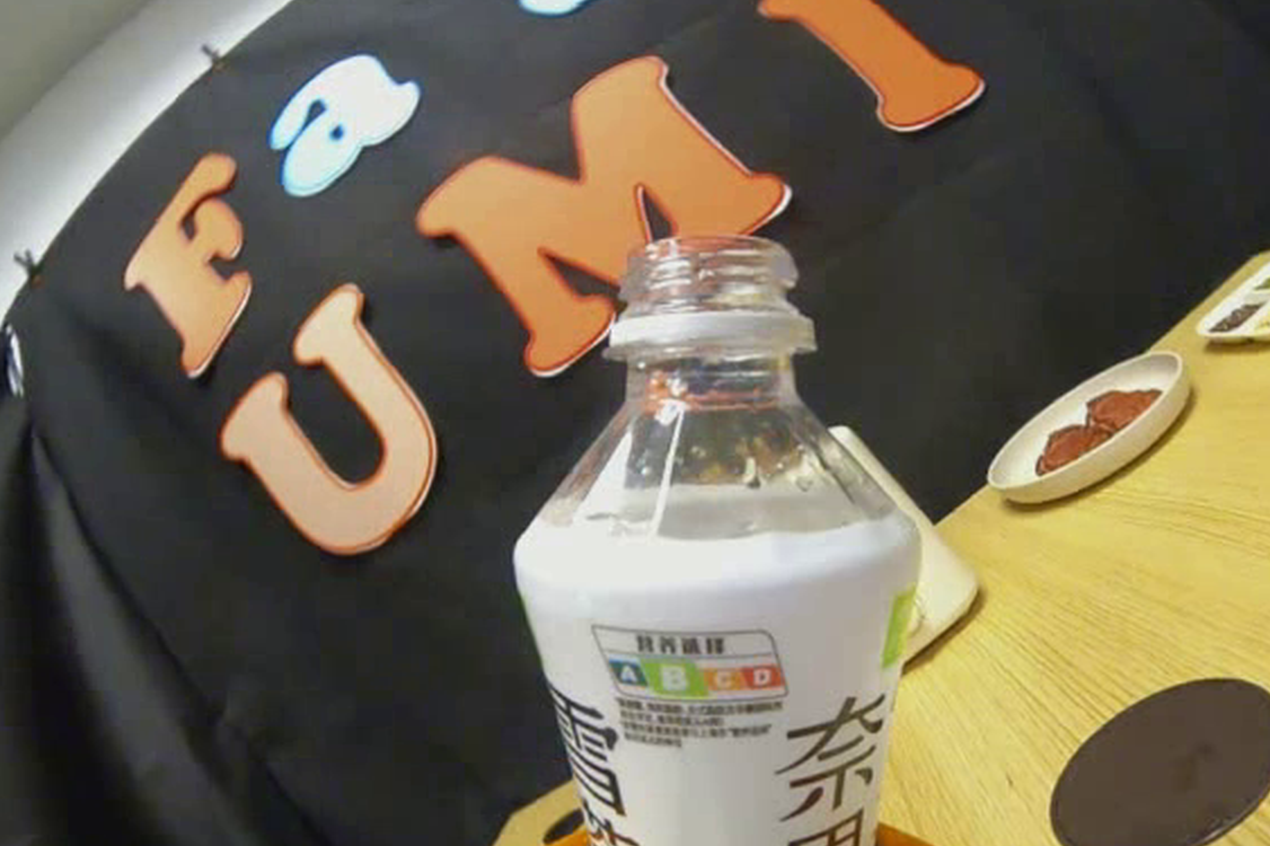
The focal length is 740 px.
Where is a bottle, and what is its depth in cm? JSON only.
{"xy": [718, 695], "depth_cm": 8.5}
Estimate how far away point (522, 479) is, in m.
0.743
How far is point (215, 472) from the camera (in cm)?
75.8
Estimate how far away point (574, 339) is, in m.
0.708
